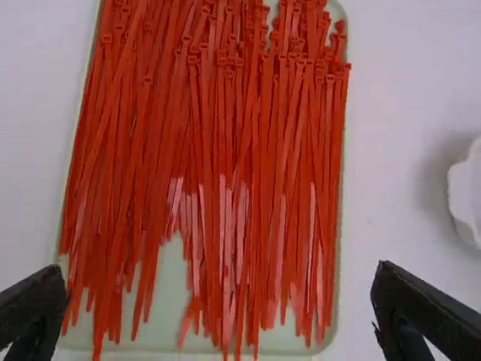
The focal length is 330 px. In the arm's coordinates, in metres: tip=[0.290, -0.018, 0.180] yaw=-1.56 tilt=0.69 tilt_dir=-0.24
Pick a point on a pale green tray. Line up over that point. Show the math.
Pale green tray: at (161, 277)
Going straight down, the gripper lands at: (172, 247)
Offset right in the picture ≈ -0.009 m
Offset up in the picture ≈ -0.026 m
Picture right, in the arm's axes = (cos(yaw), sin(yaw)) = (cos(-1.56), sin(-1.56)) = (0.011, -1.000)
Picture up, in the arm's axes = (-sin(yaw), cos(yaw)) = (1.000, 0.011)
Move = offset right × picture right + offset up × picture up = -0.009 × (0.011, -1.000) + (-0.026) × (1.000, 0.011) = (-0.026, 0.009) m
Goal = tip + move = (0.290, -0.018) + (-0.026, 0.009) = (0.264, -0.009) m
Distance to move = √((-0.026)² + 0.009²) = 0.028 m
Lined up to begin with (within 0.02 m)? 0.028 ≥ 0.02, so no
